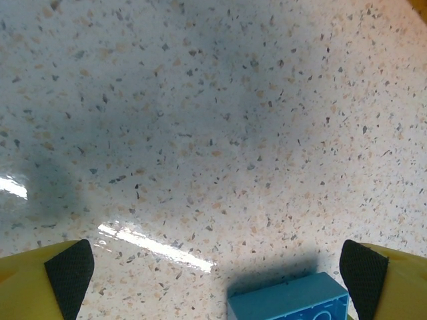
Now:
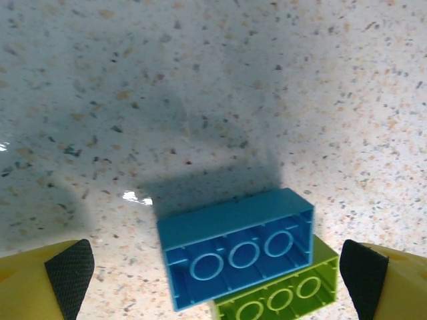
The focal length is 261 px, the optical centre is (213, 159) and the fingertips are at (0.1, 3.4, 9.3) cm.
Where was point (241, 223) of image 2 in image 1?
[296, 305]
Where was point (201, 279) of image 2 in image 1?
out of view
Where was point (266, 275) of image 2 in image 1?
out of view
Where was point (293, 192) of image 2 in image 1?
[328, 276]
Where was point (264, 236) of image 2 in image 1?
[310, 314]
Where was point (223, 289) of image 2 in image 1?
out of view
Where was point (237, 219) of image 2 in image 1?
[292, 301]
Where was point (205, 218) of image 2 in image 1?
[267, 298]
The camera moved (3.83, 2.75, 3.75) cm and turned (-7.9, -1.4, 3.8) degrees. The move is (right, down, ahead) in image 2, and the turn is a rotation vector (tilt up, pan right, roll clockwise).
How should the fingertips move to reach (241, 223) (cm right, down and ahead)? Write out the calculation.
In image 1: (296, 305)
Lens distortion: small
Corrected for the turn = (296, 305) rotated by (7.9, 1.4, -3.8) degrees = (306, 256)
Parallax in x = 306 - 241 = 65 px
Pixels from centre = 306 - 213 = 93 px
Depth = (focal length * move right - pixels from centre * move ahead) / parallax = (261 * 3.83 - 93 * 3.75) / 65 = (999.63 - 348.75) / 65 = 650.88 / 65 = 10.0 cm
Right of the camera = (x - centre x) * depth / focal length = (241 - 213) * 10.0 / 261 = 1.1 cm
Down from the camera = (y - centre y) * depth / focal length = (223 - 159) * 10.0 / 261 = 2.5 cm
Offset = (right, down, depth) - fingertips = (1.1, 2.5, 10.0) - (0.1, 3.4, 9.3) = (1.0, -0.9, 0.7) cm
Would closing now pinch that exact spot? maybe
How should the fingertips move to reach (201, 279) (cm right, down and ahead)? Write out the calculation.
In image 1: out of view, so can't triangulate
Depth ≈ 10.1 cm
Right of the camera = (x - centre x) * depth / focal length = (201 - 213) * 10.1 / 261 = -0.5 cm
Down from the camera = (y - centre y) * depth / focal length = (279 - 159) * 10.1 / 261 = 4.6 cm
Offset = (right, down, depth) - fingertips = (-0.5, 4.6, 10.1) - (0.1, 3.4, 9.3) = (-0.6, 1.2, 0.8) cm
Would closing now pinch that exact spot? maybe
